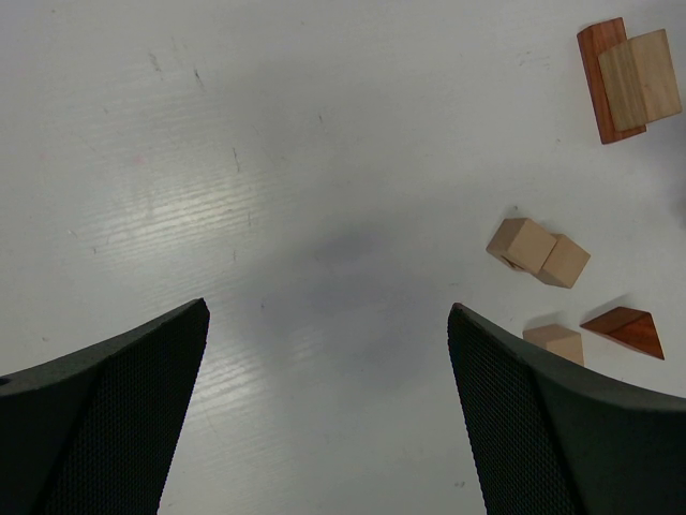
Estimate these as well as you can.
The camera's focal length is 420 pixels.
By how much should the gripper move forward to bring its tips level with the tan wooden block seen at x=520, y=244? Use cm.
11.7 cm
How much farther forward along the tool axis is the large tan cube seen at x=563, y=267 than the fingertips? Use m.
0.109 m
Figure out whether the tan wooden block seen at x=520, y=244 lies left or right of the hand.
right
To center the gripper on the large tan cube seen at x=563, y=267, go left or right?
right
